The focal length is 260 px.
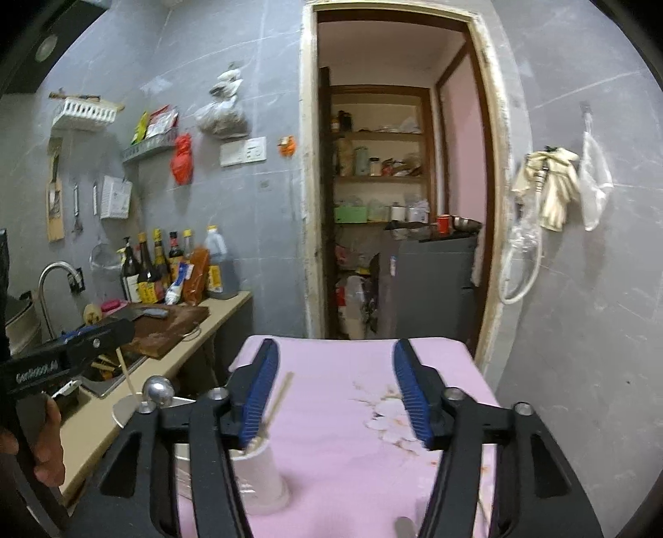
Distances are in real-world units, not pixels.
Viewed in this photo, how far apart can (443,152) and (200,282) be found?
1.874 metres

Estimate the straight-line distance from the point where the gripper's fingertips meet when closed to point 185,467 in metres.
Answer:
0.187

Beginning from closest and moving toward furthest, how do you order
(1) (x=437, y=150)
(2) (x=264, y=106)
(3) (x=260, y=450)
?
(3) (x=260, y=450) → (2) (x=264, y=106) → (1) (x=437, y=150)

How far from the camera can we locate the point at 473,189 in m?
1.295

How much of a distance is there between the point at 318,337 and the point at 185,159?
2.745 feet

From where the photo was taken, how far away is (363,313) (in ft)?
6.147

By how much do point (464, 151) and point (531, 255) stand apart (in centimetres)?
98.1

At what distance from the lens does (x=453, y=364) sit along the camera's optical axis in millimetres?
449

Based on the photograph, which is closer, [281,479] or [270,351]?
[270,351]

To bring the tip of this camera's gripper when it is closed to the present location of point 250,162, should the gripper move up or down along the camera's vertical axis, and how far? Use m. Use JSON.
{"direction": "up", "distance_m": 0.434}

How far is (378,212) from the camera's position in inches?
79.41

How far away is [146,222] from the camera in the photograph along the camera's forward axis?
85.8 cm

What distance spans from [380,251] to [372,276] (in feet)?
1.006

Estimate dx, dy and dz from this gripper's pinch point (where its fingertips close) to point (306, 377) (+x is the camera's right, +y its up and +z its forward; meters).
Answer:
(-0.049, -0.144, 0.313)

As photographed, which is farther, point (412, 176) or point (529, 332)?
point (412, 176)

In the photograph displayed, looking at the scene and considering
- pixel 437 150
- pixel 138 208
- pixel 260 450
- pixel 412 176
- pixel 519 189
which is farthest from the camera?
pixel 412 176

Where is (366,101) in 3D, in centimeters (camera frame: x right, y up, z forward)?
(29.1, 155.3, 181.6)

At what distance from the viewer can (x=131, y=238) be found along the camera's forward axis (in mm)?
727

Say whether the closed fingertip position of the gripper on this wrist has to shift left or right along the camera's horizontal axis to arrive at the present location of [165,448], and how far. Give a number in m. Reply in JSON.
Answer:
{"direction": "left", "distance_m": 0.055}

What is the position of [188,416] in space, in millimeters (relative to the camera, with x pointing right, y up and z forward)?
(-49, -46, 66)

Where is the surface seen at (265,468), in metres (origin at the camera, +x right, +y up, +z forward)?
(-0.060, -0.170, 0.176)

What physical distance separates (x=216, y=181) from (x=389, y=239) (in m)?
0.938

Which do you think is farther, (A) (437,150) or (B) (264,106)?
(A) (437,150)

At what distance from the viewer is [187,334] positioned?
56.3 cm

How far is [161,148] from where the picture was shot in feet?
2.326

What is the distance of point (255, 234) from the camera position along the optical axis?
2.771 feet

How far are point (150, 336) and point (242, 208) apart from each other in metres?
0.521
